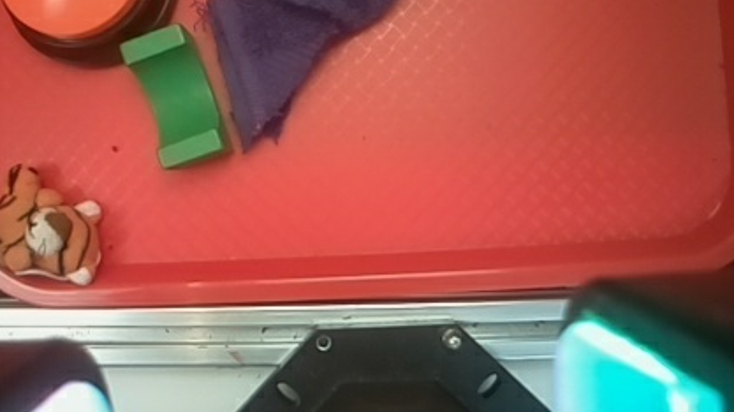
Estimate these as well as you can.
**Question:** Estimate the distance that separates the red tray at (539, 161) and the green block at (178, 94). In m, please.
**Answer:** 0.178 m.

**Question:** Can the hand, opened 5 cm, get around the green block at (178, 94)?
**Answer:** Yes.

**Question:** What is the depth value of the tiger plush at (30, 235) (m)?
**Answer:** 0.258 m.

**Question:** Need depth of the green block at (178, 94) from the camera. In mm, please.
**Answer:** 271 mm.

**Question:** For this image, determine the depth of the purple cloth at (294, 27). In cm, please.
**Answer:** 26.8 cm.

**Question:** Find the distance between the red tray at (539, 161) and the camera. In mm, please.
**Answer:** 287 mm.

